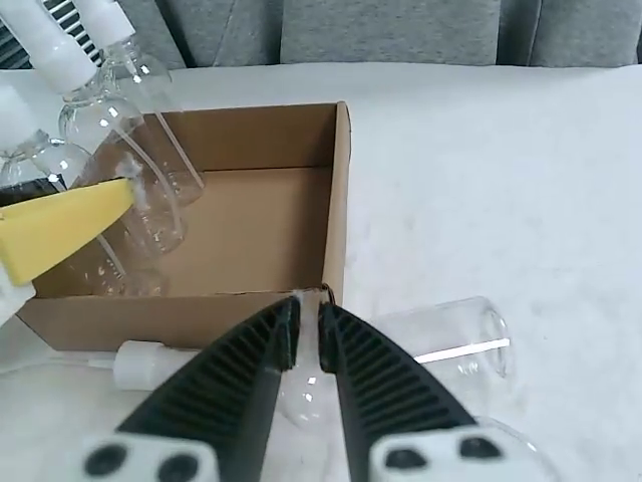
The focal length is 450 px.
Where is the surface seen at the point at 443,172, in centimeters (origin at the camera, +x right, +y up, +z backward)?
(8.5, 5.1, -33.7)

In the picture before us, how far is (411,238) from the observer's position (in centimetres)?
29.1

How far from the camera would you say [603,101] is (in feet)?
1.259

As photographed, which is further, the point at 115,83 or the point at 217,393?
the point at 115,83

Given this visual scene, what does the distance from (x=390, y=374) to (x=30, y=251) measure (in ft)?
0.461

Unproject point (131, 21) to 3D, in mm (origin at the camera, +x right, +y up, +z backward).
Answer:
(-214, 238, -491)

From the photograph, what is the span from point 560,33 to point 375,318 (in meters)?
0.348

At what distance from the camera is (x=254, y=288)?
0.891 feet

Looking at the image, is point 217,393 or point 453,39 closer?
point 217,393

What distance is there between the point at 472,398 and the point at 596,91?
319mm

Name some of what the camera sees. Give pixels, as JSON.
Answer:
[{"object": "topless clear bottle", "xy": [451, 342]}]

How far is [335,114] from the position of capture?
31.2cm

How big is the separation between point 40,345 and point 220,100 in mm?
281

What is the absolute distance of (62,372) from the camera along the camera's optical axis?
240mm

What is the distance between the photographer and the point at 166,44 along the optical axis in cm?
51.2

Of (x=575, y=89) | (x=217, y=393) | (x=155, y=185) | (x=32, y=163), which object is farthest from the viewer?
(x=575, y=89)

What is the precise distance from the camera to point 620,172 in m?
0.321

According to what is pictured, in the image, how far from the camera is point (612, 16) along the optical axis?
0.390 meters
